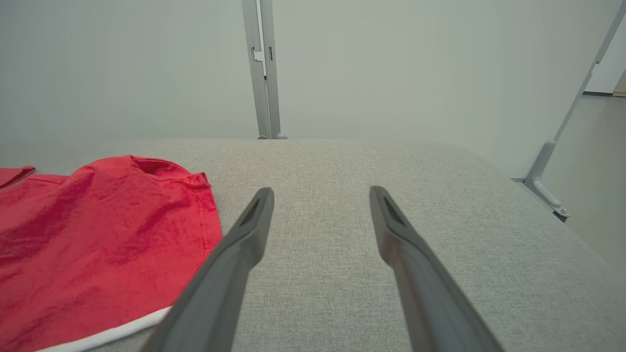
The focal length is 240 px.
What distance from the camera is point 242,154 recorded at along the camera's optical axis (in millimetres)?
384

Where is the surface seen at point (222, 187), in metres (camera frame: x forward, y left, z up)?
(0.304, 0.113, -0.017)

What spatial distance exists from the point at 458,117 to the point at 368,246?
28.34 inches

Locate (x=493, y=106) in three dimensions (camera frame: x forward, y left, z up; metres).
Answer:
(0.753, -0.580, 0.216)

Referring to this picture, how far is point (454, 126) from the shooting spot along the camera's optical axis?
780 mm

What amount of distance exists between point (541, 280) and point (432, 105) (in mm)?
635

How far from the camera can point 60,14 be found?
0.577m

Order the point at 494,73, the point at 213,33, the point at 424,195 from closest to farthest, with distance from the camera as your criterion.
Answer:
the point at 424,195 → the point at 213,33 → the point at 494,73

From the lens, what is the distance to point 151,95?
687 millimetres

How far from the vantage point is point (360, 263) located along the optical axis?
21.8cm

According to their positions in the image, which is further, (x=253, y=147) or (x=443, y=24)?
(x=443, y=24)

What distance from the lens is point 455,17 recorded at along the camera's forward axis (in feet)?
2.064

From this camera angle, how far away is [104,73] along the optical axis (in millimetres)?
652

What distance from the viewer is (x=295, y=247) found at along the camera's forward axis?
230mm

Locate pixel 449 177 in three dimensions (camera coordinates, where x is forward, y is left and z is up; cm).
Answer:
(35.1, -20.2, -0.4)

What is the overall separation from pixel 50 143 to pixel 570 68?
1661mm

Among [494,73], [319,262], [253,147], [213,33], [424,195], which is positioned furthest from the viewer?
[494,73]

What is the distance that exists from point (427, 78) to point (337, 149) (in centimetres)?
47.6

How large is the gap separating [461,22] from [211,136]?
789 millimetres

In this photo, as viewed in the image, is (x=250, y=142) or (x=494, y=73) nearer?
(x=250, y=142)

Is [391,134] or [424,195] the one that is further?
[391,134]

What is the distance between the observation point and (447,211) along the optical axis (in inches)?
11.22

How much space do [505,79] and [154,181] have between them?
93.1 centimetres
